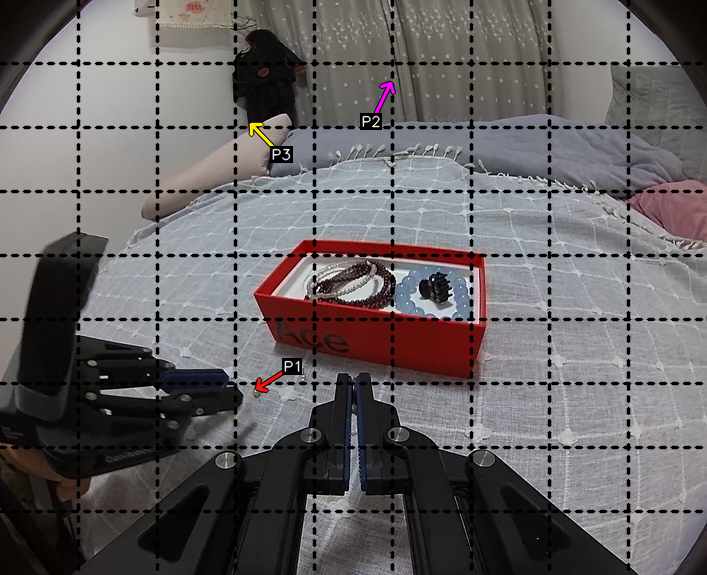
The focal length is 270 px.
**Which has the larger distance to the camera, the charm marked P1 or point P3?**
point P3

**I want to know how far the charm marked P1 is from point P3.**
97.4 inches

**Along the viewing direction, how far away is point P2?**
61.3 inches

